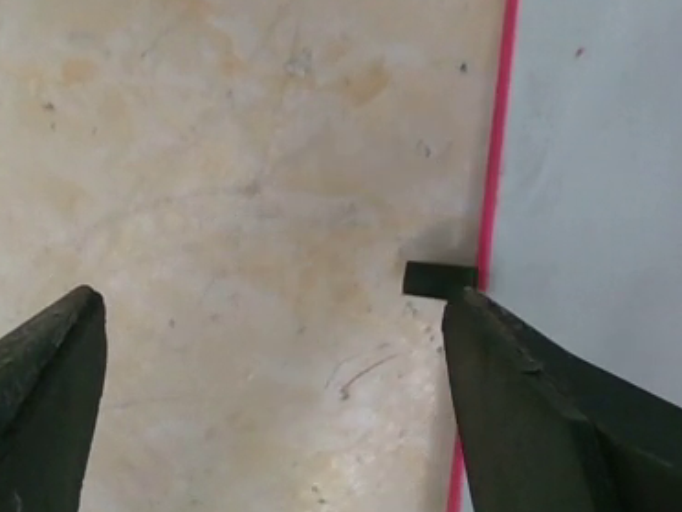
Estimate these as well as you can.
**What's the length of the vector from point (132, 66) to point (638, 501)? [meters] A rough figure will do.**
approximately 0.27 meters

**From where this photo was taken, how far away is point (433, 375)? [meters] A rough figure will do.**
approximately 0.31 meters

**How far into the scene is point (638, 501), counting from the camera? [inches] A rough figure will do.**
approximately 3 inches

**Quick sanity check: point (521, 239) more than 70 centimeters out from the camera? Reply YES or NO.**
NO

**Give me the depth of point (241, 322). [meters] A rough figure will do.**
approximately 0.31 meters

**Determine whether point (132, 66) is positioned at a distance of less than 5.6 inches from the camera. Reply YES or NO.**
NO

